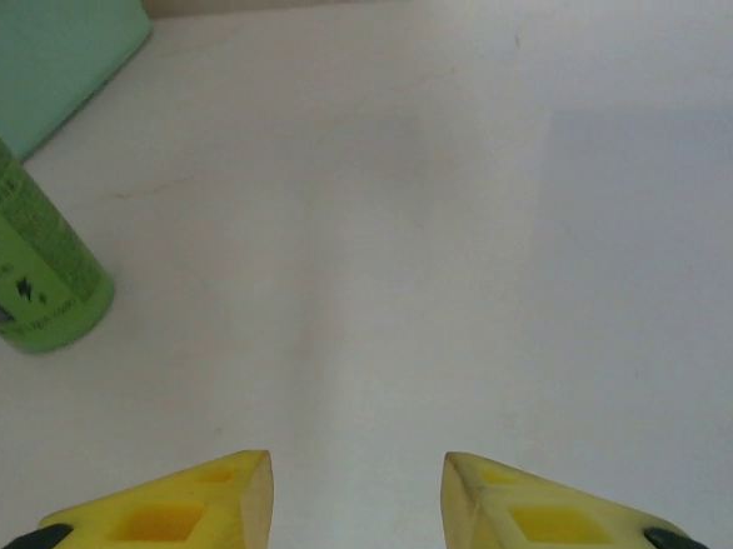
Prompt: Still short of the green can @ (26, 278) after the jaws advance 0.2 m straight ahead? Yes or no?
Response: no

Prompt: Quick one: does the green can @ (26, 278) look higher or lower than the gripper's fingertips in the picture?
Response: higher

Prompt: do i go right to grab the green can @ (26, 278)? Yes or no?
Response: no

